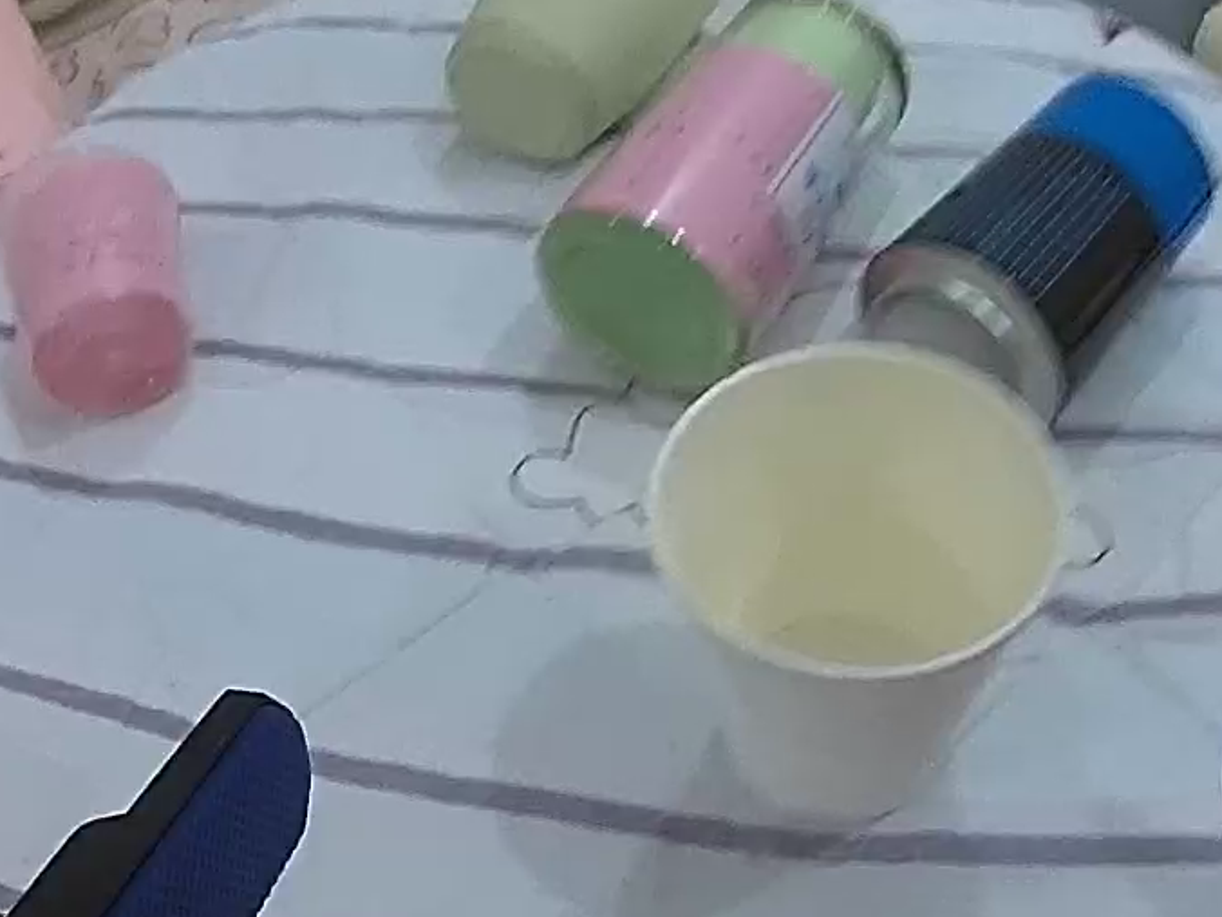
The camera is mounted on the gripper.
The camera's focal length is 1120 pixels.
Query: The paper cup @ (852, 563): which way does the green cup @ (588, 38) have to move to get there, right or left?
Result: right
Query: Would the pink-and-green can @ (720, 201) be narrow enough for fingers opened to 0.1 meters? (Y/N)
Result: Y
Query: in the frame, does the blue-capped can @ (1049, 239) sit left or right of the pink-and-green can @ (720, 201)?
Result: right
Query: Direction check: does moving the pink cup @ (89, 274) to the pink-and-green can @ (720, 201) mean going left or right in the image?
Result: right
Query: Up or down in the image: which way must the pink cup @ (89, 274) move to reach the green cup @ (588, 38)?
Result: up
